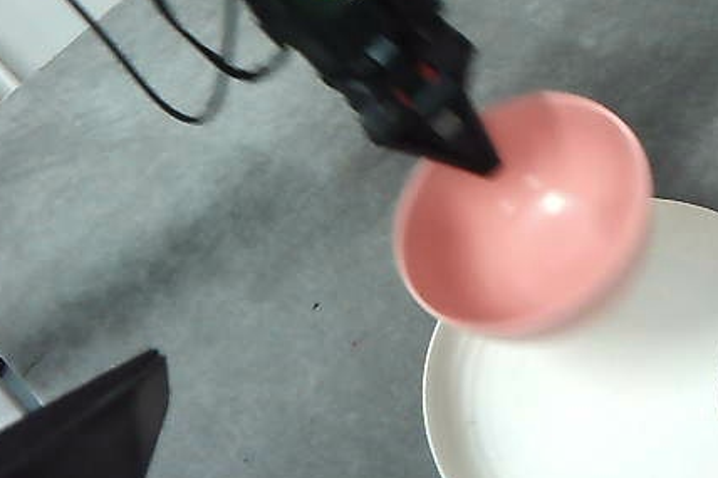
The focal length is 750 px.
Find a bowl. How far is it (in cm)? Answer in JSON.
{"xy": [524, 218], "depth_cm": 38.3}
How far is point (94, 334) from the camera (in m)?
0.527
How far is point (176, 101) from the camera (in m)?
0.670
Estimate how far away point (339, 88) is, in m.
0.336
